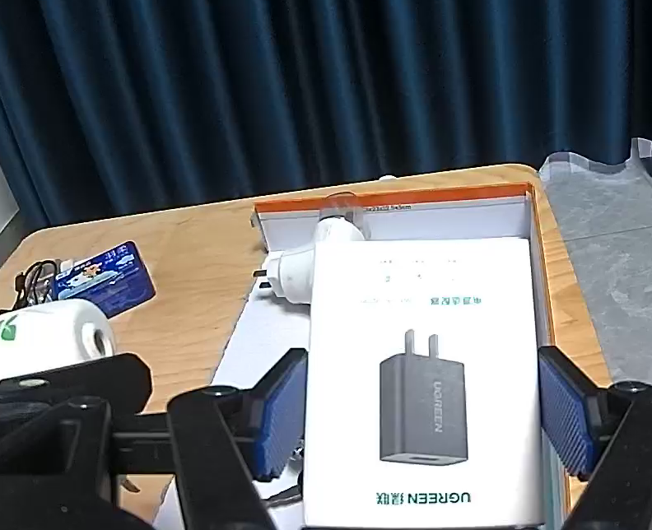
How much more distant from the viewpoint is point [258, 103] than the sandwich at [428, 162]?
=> can't see any sandwich
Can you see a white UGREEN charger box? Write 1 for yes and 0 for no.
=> 1
